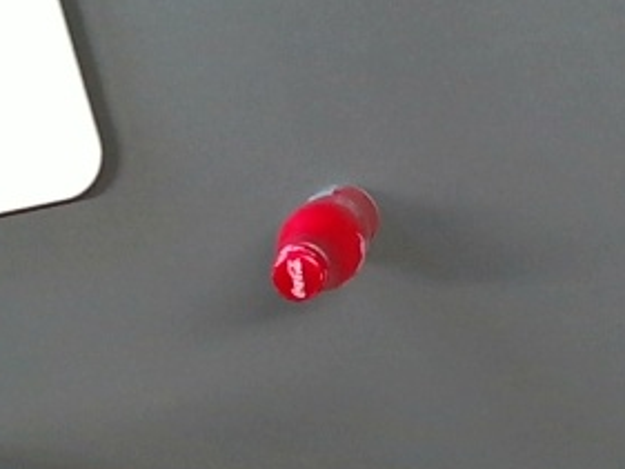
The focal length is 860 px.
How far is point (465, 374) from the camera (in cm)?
63.8
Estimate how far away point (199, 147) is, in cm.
59.4
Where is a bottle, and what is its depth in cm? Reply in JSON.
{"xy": [323, 238], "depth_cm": 48.0}
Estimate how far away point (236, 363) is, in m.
0.633
